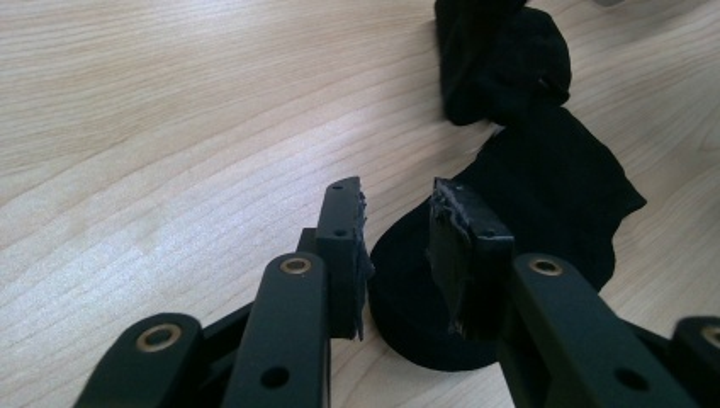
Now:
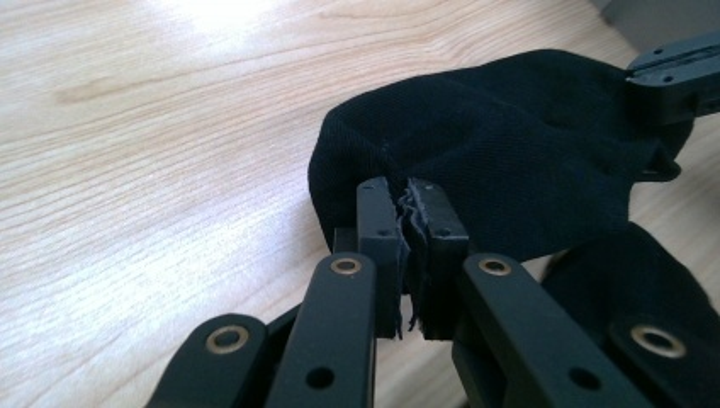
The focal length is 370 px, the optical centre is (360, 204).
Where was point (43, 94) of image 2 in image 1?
out of view
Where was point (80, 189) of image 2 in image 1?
[98, 28]
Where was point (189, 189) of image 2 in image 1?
[191, 40]
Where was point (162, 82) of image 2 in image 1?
out of view
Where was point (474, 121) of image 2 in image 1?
moved
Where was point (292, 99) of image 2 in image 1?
out of view
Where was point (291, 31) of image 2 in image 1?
out of view
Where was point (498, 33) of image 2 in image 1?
out of view
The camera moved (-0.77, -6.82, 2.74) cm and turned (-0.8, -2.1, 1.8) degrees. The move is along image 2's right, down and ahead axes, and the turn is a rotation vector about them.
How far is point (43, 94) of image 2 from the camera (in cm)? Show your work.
Match in image 1: out of view, so can't triangulate
Depth ≈ 13.9 cm
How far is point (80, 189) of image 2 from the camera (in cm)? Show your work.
Match in image 1: (98, 28)
Lens distortion: small
Without the rotation = (98, 28) rotated by (0.8, 2.1, -1.8) degrees = (111, 34)
Disparity in y = 34 - 189 = -155 px
Pixels from centre = 34 - 204 = -170 px
Depth = (focal length × move down - pixels from centre × move ahead) / disparity = (370 × (-6.82) - (-170) × 2.74) / (-155) = (-2523.4 - (-465.8)) / (-155) = -2057.6 / (-155) = 13.3 cm
